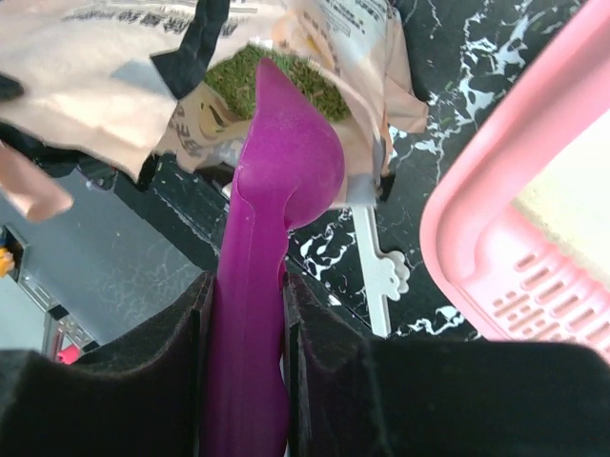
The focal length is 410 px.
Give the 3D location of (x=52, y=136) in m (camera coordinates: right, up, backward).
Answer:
(-0.093, 0.034, -0.145)

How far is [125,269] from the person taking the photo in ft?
2.117

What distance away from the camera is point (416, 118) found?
35.1cm

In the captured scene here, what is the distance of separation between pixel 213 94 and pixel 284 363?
16.5cm

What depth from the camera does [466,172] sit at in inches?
10.65

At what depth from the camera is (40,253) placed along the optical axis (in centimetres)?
76.8

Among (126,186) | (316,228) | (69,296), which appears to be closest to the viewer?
(316,228)

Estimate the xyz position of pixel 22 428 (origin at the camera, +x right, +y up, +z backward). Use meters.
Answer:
(-0.024, -0.017, -0.033)

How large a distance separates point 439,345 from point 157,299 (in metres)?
0.651

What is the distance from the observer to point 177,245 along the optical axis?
0.560 m

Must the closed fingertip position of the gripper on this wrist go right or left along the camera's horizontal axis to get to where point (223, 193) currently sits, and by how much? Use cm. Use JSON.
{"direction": "left", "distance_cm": 7.8}

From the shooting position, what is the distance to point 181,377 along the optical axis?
0.079 meters

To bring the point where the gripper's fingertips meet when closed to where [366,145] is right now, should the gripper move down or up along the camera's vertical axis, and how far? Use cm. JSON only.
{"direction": "up", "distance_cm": 5.7}

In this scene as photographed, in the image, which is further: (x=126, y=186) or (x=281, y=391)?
(x=126, y=186)

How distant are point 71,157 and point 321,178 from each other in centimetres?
41.7

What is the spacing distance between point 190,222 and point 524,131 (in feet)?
1.333

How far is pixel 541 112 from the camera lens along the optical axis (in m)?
0.217

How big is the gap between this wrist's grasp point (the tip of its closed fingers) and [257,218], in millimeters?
23

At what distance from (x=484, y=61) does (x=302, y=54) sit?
0.652 feet

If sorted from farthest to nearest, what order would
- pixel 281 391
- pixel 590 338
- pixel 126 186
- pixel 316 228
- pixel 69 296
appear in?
pixel 69 296 > pixel 126 186 > pixel 316 228 > pixel 590 338 > pixel 281 391

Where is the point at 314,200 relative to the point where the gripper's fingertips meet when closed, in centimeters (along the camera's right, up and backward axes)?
(2.3, 3.0, -2.0)

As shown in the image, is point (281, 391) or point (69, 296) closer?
point (281, 391)

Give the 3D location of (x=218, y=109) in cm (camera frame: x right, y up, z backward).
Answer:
(-4.9, 6.6, -22.8)

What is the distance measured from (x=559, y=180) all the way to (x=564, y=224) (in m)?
0.036

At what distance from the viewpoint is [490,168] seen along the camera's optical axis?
0.249 meters

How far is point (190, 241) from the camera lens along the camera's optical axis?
0.543m

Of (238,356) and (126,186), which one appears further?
(126,186)
